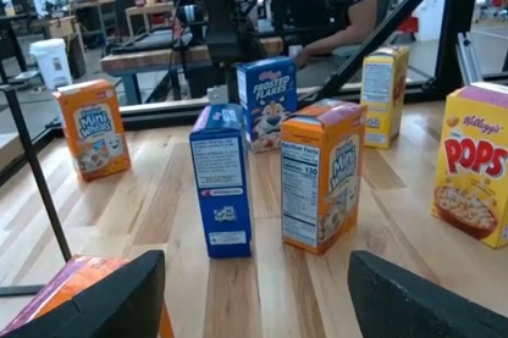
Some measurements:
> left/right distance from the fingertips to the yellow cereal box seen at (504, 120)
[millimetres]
I need to move sideways to line up with the yellow cereal box seen at (504, 120), and the move is 203 millimetres to the right.
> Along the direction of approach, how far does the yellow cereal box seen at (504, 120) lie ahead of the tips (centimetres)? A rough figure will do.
Depth-wise, along the approach, the yellow cereal box seen at (504, 120) lies in front of the fingers by 21 centimetres.
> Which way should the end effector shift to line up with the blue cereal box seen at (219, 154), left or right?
Relative to the gripper, the blue cereal box seen at (219, 154) is on the left.
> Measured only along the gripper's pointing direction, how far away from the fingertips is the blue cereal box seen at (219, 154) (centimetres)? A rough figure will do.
To be level with the blue cereal box seen at (219, 154), the gripper must still advance 22 centimetres.
